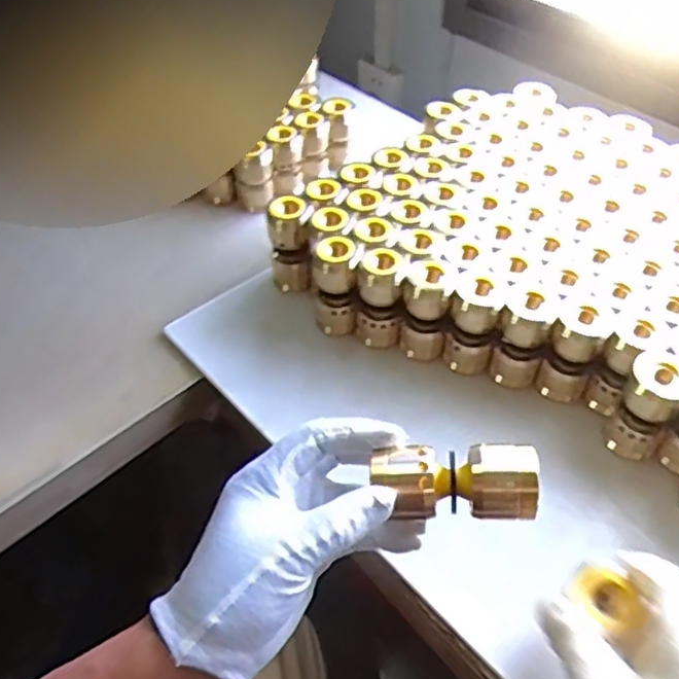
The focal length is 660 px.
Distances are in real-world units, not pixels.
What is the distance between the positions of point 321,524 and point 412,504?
5.2 centimetres

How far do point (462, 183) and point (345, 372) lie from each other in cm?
21.5

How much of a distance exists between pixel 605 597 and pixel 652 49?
32.15 inches

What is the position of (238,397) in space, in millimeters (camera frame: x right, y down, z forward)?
(-89, 51, 582)

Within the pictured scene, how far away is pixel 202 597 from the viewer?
320 mm

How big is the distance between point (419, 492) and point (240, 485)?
0.319ft

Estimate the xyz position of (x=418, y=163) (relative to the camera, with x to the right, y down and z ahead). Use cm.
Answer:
(7.8, -17.5, 65.5)

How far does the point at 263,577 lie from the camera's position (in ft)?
1.041

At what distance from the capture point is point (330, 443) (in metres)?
0.366

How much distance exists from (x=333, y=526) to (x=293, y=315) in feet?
1.096

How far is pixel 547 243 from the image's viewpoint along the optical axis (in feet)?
1.857

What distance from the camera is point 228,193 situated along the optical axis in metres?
0.766

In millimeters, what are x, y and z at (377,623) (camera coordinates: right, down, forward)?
(61, 462, 1063)

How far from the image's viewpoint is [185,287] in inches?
26.10

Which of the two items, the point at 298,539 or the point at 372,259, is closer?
the point at 298,539

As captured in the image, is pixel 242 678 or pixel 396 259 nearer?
pixel 242 678

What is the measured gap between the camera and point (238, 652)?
32.2 cm

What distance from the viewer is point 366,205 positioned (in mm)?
608

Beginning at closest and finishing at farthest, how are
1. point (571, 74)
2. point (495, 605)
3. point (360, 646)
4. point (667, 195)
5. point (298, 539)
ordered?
1. point (298, 539)
2. point (495, 605)
3. point (667, 195)
4. point (571, 74)
5. point (360, 646)

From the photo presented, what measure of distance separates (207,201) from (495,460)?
1.717 feet

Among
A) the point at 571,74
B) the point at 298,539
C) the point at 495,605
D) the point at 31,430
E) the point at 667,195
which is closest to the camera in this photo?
the point at 298,539

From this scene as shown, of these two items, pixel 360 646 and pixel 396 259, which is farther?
pixel 360 646

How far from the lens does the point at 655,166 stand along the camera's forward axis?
0.638m
